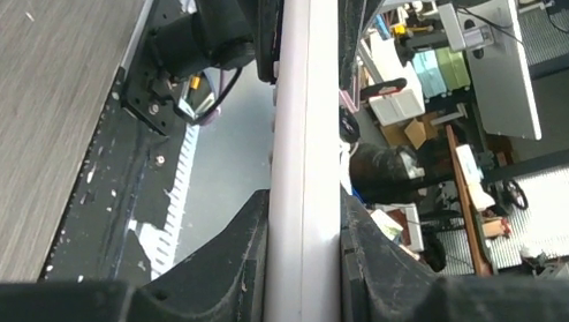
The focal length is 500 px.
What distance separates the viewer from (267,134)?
782mm

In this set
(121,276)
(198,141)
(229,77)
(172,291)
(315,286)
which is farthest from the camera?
(229,77)

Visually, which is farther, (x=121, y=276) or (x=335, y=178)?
(x=121, y=276)

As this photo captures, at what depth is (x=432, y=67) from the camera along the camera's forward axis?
14.081 feet

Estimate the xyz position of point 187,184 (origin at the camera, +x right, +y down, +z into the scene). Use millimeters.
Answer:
(-108, 25, 564)

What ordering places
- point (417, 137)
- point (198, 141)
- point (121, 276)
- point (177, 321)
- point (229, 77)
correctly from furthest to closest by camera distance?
point (417, 137), point (229, 77), point (198, 141), point (121, 276), point (177, 321)

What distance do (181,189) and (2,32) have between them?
23.0 centimetres

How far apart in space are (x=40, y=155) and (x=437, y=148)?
3639 mm

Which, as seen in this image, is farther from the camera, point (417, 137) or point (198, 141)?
point (417, 137)

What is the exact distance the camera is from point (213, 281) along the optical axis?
3.14 inches

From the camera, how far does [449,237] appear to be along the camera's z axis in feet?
11.679

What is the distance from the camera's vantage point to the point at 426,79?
14.410ft

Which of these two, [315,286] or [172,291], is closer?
[172,291]

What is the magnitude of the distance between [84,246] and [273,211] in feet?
1.162

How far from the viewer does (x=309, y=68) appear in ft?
0.428

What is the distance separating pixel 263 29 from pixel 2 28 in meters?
0.340

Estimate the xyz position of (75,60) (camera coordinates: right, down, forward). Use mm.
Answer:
(-194, -94, 468)

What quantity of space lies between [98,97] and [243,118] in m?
0.272

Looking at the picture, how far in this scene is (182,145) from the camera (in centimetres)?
57.6

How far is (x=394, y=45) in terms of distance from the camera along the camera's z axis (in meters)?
1.494

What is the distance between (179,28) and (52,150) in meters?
0.202

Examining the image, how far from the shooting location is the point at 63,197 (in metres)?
0.417

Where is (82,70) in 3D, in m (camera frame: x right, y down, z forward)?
(-0.189, -0.085, 0.472)
